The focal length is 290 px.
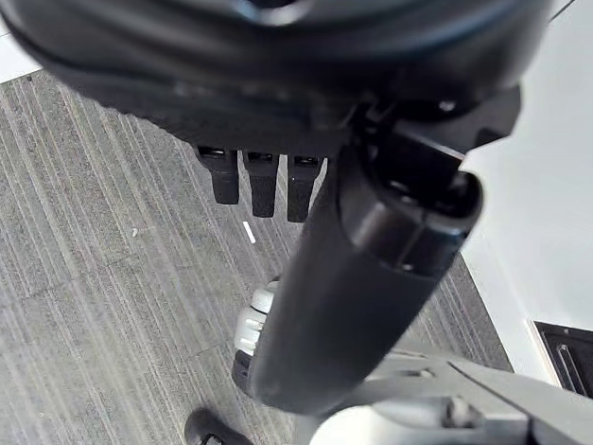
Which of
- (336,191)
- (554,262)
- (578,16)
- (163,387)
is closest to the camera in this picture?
(336,191)

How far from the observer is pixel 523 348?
594 mm

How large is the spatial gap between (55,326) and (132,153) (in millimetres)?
370

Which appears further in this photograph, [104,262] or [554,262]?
[104,262]

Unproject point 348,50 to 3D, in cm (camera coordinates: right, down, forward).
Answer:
(0.8, -2.6, 4.3)

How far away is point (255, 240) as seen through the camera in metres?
0.61

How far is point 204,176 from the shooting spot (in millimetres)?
625

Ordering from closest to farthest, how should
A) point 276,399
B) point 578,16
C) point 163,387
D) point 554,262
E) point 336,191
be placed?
point 336,191
point 276,399
point 578,16
point 554,262
point 163,387

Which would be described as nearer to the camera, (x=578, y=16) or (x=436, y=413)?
(x=436, y=413)

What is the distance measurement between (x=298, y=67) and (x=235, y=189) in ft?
0.36

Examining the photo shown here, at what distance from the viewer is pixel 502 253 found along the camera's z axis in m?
0.54

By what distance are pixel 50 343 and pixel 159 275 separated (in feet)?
0.77

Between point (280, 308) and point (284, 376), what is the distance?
0.02 meters

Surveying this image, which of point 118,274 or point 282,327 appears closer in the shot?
point 282,327

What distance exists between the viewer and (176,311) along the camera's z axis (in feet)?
1.92

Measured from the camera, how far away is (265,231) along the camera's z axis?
618 millimetres

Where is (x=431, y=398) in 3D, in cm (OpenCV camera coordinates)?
(3.2, 4.1, 6.4)

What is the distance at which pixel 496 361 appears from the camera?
607mm

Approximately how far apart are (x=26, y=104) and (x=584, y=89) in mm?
947

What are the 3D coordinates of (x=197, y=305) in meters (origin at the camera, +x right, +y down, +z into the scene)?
(-0.203, 0.170, 0.590)

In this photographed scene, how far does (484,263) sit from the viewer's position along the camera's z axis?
604 mm

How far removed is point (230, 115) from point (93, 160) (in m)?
0.70

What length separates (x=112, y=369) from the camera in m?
0.56
